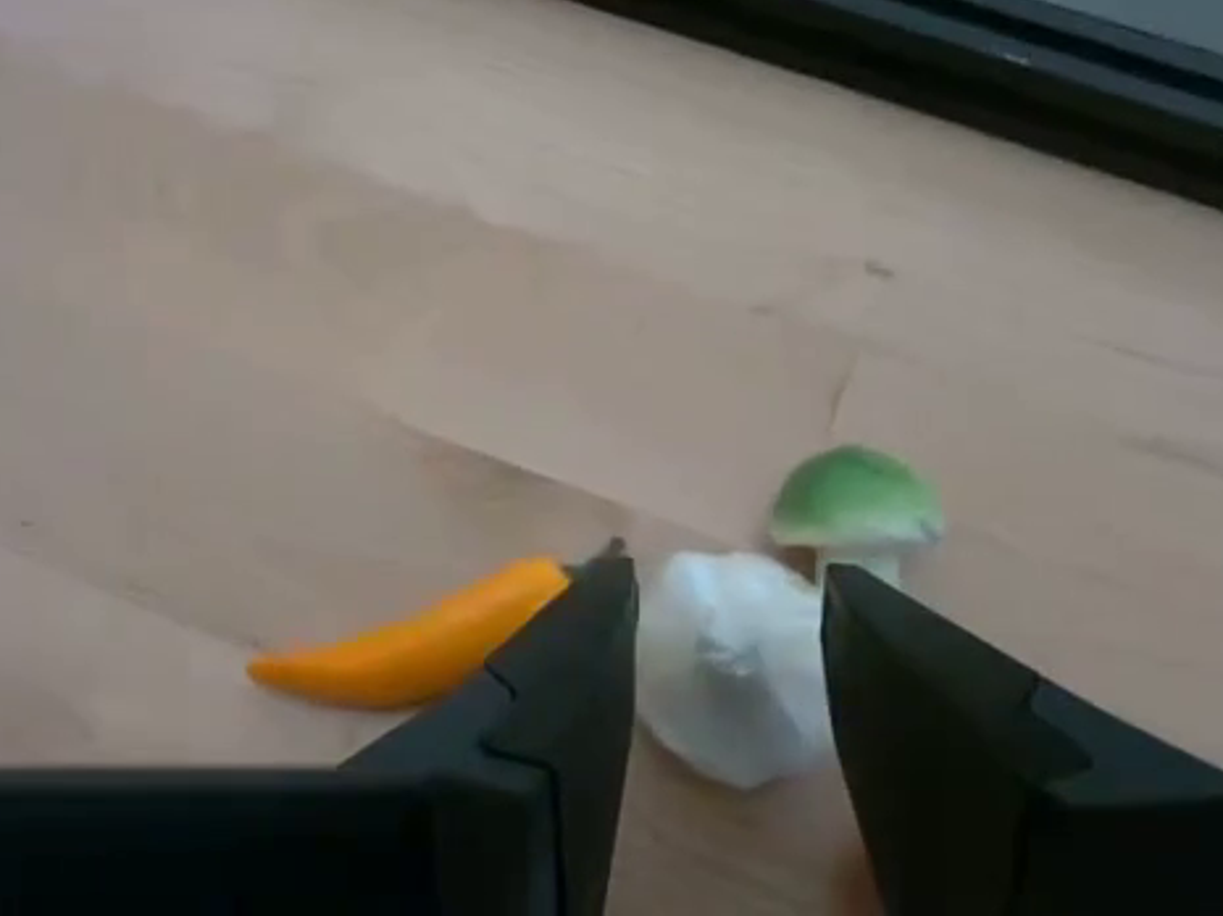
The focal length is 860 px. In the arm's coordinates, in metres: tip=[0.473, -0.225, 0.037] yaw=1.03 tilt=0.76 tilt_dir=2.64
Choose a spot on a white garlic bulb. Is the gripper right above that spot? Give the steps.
White garlic bulb: pixel (729, 659)
Going straight down, the gripper lands at: (732, 623)
Error right in the picture ≈ -0.001 m
Error up in the picture ≈ -0.005 m
Picture right, in the arm's axes = (cos(yaw), sin(yaw)) = (cos(1.03), sin(1.03)) = (0.515, 0.857)
Picture up, in the arm's axes = (-sin(yaw), cos(yaw)) = (-0.857, 0.515)
Move = error right × picture right + error up × picture up = -0.001 × (0.515, 0.857) + (-0.005) × (-0.857, 0.515) = (0.004, -0.003) m
Goal = tip + move = (0.473, -0.225) + (0.004, -0.003) = (0.477, -0.228) m
Distance to move = √(0.004² + (-0.003)²) = 0.005 m
Lined up (within 0.02 m)? 0.005 < 0.02, so yes
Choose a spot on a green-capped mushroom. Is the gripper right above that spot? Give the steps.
Green-capped mushroom: pixel (853, 504)
Going straight down, the gripper lands at: (732, 623)
Error right in the picture ≈ 0.018 m
Error up in the picture ≈ 0.018 m
Picture right, in the arm's axes = (cos(yaw), sin(yaw)) = (cos(1.03), sin(1.03)) = (0.515, 0.857)
Picture up, in the arm's axes = (-sin(yaw), cos(yaw)) = (-0.857, 0.515)
Move = error right × picture right + error up × picture up = 0.018 × (0.515, 0.857) + 0.018 × (-0.857, 0.515) = (-0.006, 0.025) m
Goal = tip + move = (0.473, -0.225) + (-0.006, 0.025) = (0.467, -0.200) m
Distance to move = √((-0.006)² + 0.025²) = 0.026 m
Lined up (within 0.02 m)? 0.026 ≥ 0.02, so no
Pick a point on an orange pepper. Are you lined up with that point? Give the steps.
Orange pepper: pixel (416, 635)
Going straight down, the gripper lands at: (732, 623)
Error right in the picture ≈ -0.050 m
Error up in the picture ≈ -0.001 m
Picture right, in the arm's axes = (cos(yaw), sin(yaw)) = (cos(1.03), sin(1.03)) = (0.515, 0.857)
Picture up, in the arm's axes = (-sin(yaw), cos(yaw)) = (-0.857, 0.515)
Move = error right × picture right + error up × picture up = -0.050 × (0.515, 0.857) + (-0.001) × (-0.857, 0.515) = (-0.025, -0.043) m
Goal = tip + move = (0.473, -0.225) + (-0.025, -0.043) = (0.448, -0.268) m
Distance to move = √((-0.025)² + (-0.043)²) = 0.050 m
Lined up (within 0.02 m)? 0.050 ≥ 0.02, so no
